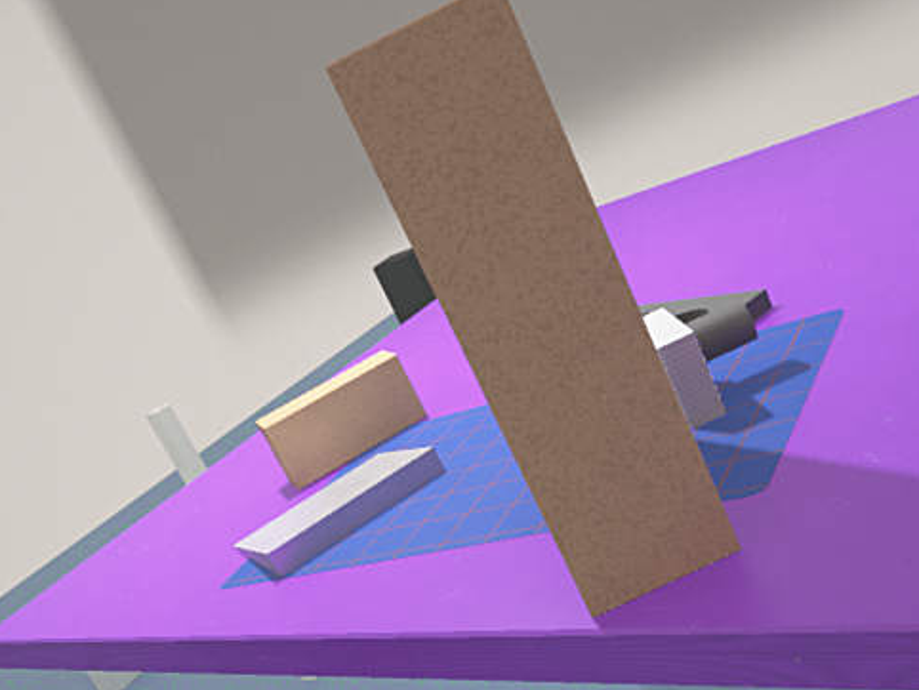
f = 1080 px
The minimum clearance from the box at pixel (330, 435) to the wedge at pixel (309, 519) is 0.025 m.
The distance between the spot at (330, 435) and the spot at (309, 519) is 0.143 m.
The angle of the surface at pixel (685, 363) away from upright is 0 degrees.
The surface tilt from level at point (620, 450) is 90 degrees.
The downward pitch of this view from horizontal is 12 degrees.
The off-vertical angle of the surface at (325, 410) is 1 degree.
